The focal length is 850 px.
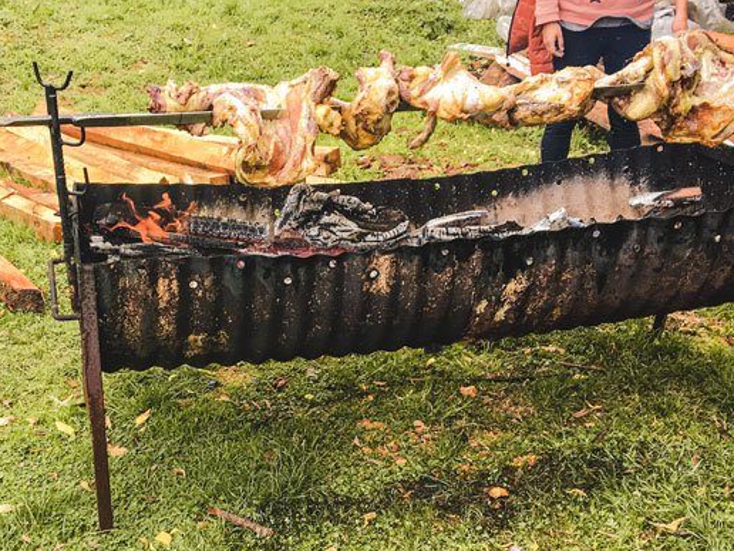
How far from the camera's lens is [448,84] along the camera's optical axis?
368 cm

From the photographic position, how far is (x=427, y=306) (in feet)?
11.5

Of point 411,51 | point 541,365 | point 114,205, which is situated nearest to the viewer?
point 114,205

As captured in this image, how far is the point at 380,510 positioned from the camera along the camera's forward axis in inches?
149

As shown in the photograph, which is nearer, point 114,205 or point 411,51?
point 114,205

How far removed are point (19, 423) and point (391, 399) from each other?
189 centimetres

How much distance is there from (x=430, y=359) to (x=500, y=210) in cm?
103

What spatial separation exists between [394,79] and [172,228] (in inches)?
48.2

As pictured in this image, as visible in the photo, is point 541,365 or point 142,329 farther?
point 541,365

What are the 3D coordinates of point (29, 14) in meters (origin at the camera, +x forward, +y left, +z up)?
(10.59, 4.16, 3.21)

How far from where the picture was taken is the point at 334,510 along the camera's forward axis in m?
3.79

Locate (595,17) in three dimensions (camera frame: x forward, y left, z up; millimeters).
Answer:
(5151, -1397, 1575)

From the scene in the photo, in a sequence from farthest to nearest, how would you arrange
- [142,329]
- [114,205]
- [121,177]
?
[121,177], [114,205], [142,329]

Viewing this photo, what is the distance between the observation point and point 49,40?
32.7ft

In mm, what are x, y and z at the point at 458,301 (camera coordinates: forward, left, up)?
(3520, -381, -106)

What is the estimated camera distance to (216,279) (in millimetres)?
3243

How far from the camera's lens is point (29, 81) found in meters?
8.92

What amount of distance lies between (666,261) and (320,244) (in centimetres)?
154

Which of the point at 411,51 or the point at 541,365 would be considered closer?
the point at 541,365

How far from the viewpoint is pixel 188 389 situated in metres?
4.62

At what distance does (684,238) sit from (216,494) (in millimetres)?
2337

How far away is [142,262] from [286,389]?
5.43ft

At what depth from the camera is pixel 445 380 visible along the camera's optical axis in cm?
470
